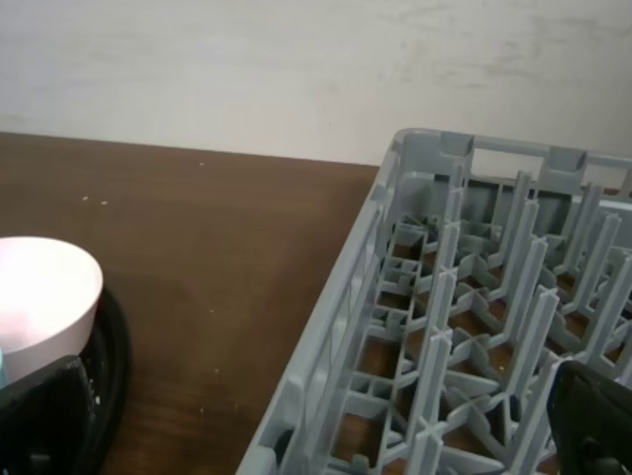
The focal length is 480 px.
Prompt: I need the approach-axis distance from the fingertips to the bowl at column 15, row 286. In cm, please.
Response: 21 cm

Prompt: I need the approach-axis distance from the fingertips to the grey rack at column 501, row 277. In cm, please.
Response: 26 cm

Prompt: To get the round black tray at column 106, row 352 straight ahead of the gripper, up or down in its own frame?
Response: down

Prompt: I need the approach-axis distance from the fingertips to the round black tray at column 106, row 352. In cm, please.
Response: 16 cm

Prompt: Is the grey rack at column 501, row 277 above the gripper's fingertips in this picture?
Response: yes

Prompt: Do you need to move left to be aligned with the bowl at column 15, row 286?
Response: yes

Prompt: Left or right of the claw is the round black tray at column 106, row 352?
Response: left

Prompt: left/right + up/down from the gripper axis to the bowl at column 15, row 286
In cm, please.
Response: left by 22 cm / down by 12 cm

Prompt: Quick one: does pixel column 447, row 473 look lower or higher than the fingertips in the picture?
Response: lower

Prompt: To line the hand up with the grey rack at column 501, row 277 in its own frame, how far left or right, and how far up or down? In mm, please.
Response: right by 150 mm / down by 138 mm

